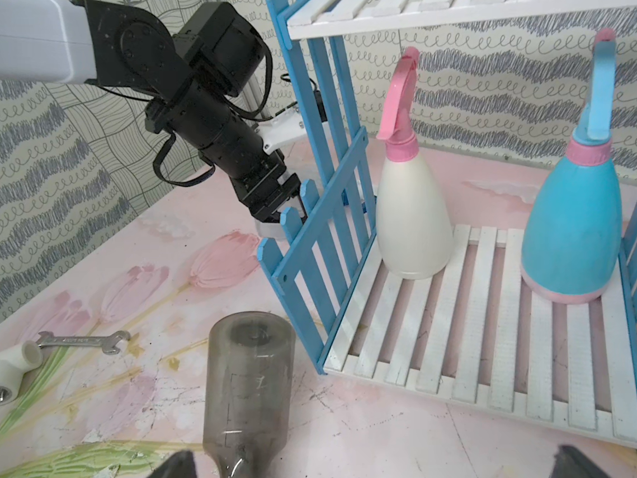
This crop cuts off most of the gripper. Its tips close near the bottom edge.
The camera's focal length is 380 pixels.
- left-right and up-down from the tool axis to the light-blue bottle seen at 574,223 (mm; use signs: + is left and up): -169, -30
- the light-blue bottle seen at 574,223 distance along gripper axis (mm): 233
